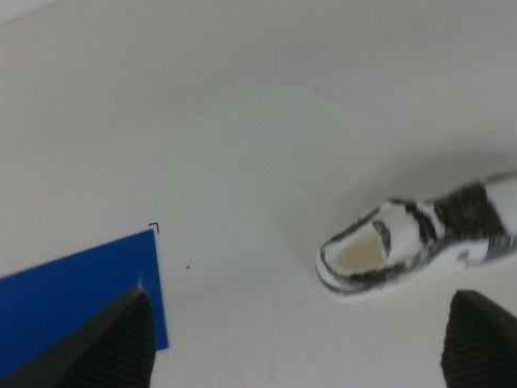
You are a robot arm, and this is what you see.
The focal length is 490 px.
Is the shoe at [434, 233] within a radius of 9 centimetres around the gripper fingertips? no
